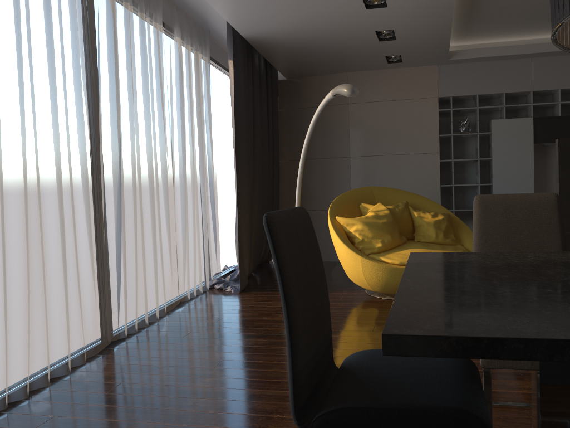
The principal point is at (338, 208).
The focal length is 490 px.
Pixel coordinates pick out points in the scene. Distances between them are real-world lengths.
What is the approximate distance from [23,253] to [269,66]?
14.1ft

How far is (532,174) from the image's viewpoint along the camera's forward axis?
6.03m

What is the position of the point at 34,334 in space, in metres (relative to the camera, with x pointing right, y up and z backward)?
(-1.60, -0.66, -2.57)

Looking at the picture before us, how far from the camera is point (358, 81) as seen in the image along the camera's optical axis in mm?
6385

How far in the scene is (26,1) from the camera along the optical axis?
8.39 feet

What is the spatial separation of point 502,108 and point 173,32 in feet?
13.2

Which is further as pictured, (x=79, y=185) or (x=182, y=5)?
(x=182, y=5)

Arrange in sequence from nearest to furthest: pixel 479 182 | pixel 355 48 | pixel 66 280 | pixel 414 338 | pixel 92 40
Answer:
pixel 414 338
pixel 66 280
pixel 92 40
pixel 355 48
pixel 479 182

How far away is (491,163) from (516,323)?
5624 mm

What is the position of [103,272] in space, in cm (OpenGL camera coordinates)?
(-153, -41, -319)

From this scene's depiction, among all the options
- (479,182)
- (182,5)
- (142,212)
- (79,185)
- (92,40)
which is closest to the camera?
(79,185)

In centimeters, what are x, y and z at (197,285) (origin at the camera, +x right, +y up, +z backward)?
(-137, -74, -476)

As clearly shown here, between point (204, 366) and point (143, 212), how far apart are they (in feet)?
4.86

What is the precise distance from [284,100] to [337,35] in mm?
2058

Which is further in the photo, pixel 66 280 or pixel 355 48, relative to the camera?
pixel 355 48

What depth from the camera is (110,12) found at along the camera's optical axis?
10.8 ft

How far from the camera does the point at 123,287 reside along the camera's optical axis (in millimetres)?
3419

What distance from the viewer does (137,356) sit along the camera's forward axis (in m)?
3.06

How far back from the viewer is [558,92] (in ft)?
19.6

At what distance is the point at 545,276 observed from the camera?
4.40 feet

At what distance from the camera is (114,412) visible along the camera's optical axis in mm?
2296

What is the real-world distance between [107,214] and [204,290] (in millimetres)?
1819

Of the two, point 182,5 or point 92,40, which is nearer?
point 92,40
